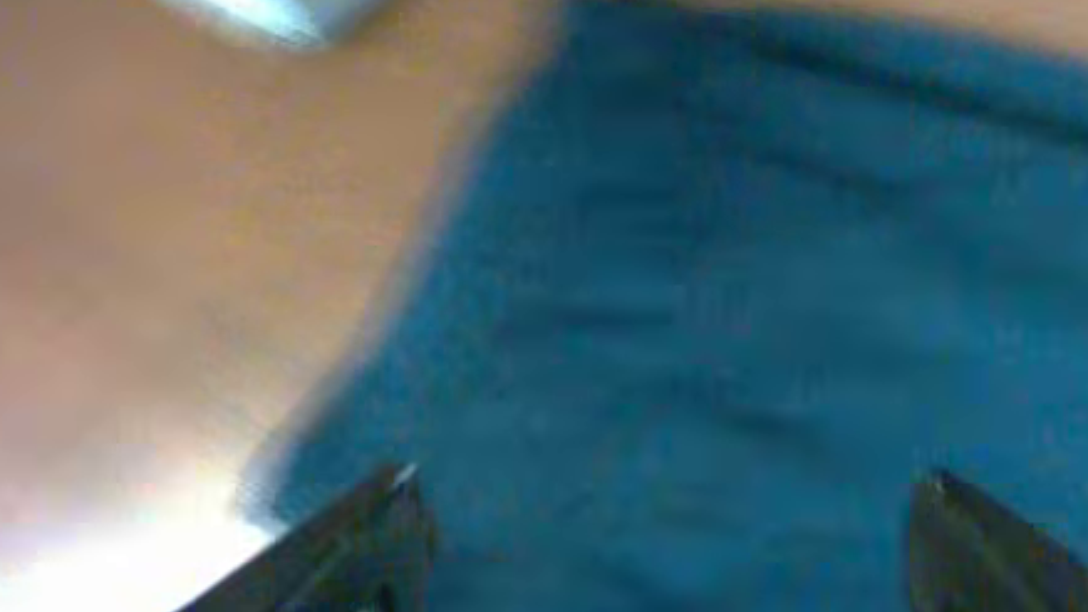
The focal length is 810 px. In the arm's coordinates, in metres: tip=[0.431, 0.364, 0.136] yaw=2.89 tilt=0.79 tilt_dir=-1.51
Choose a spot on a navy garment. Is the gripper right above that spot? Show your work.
Navy garment: at (851, 251)
Spot straight below the gripper: (819, 489)
Gap right in the picture ≈ 0.013 m
Gap up in the picture ≈ 0.065 m
Picture right, in the arm's axes = (cos(yaw), sin(yaw)) = (cos(2.89), sin(2.89)) = (-0.969, 0.249)
Picture up, in the arm's axes = (-sin(yaw), cos(yaw)) = (-0.249, -0.969)
Move = gap right × picture right + gap up × picture up = 0.013 × (-0.969, 0.249) + 0.065 × (-0.249, -0.969) = (-0.029, -0.060) m
Target = tip + move = (0.431, 0.364) + (-0.029, -0.060) = (0.402, 0.304) m
Length of the move = √((-0.029)² + (-0.060)²) = 0.067 m
Lined up (within 0.02 m)? 0.067 ≥ 0.02, so no
